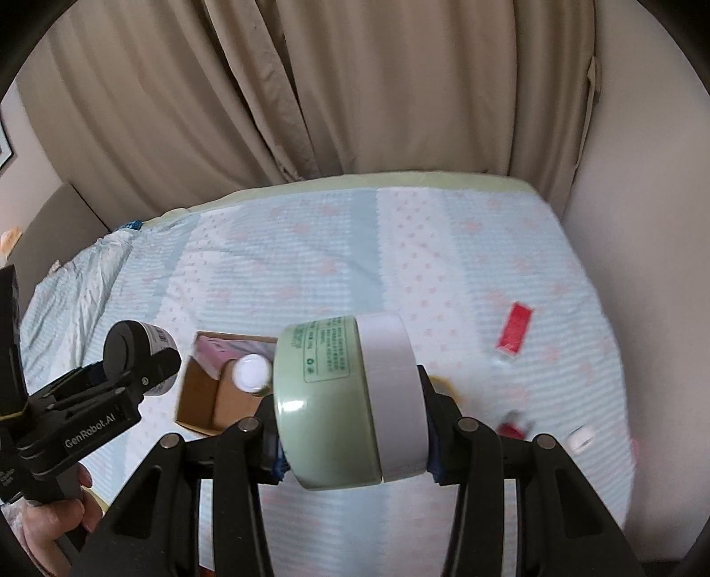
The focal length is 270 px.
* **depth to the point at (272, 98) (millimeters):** 593
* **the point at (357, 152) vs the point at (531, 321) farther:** point at (357, 152)
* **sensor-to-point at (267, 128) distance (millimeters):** 636
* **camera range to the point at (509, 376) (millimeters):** 382
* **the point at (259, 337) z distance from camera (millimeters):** 392
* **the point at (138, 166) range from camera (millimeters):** 685
